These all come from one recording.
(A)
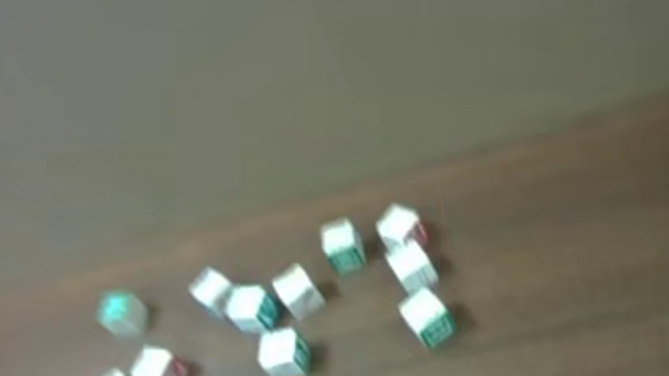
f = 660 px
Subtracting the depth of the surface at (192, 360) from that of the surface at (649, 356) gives -185 millimeters.
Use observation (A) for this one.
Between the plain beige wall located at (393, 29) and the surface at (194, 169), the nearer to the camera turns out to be the plain beige wall located at (393, 29).
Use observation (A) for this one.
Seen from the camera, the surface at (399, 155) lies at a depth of 678 millimeters.
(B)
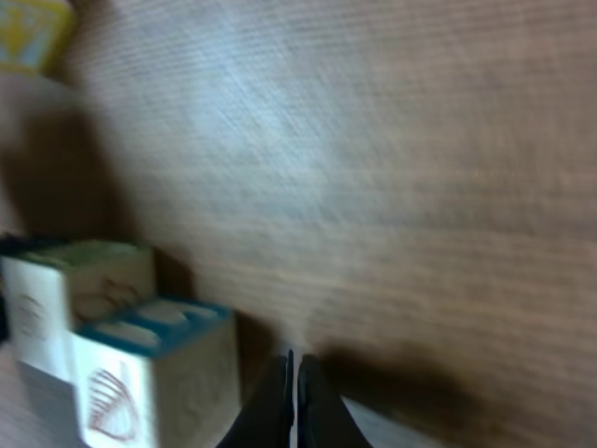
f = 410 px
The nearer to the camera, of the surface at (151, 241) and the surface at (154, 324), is the surface at (154, 324).
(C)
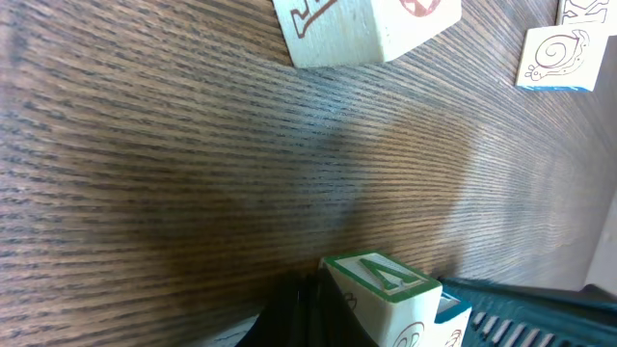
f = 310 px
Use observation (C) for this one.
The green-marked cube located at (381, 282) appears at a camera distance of 92 millimeters.
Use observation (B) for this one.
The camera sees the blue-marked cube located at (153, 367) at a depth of 84 millimeters.
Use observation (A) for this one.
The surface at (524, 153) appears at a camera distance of 639 millimeters.
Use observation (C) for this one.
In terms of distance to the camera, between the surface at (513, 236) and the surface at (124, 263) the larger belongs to the surface at (513, 236).
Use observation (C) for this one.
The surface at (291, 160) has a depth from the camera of 87 millimeters.
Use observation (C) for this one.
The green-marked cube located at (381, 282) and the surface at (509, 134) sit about 150 millimeters from each other.
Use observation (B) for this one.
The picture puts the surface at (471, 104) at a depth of 74 millimeters.
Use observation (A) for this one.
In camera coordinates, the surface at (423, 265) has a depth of 558 millimeters.
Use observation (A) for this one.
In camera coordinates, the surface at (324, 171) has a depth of 695 millimeters.
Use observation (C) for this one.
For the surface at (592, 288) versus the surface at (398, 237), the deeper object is the surface at (592, 288).
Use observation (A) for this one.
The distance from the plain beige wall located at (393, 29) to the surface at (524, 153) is 182 millimeters.
